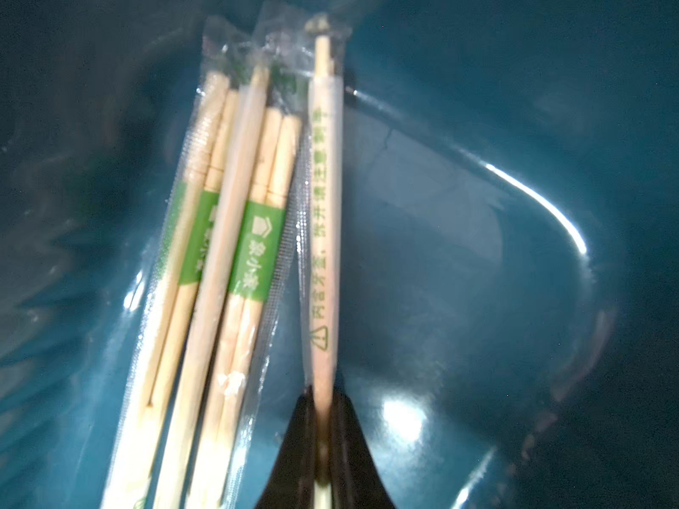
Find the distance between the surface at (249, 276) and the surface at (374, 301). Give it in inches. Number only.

1.5

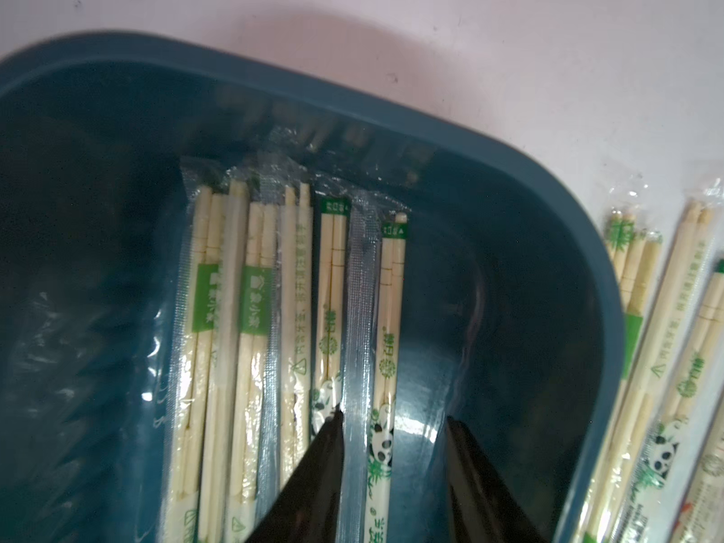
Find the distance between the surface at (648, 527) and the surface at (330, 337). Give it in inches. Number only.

6.9

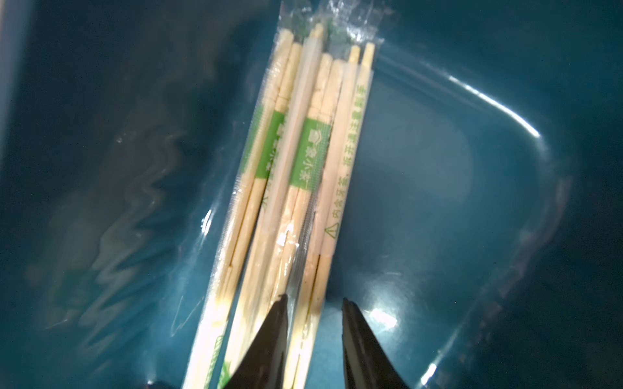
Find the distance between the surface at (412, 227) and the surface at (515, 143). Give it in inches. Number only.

2.0

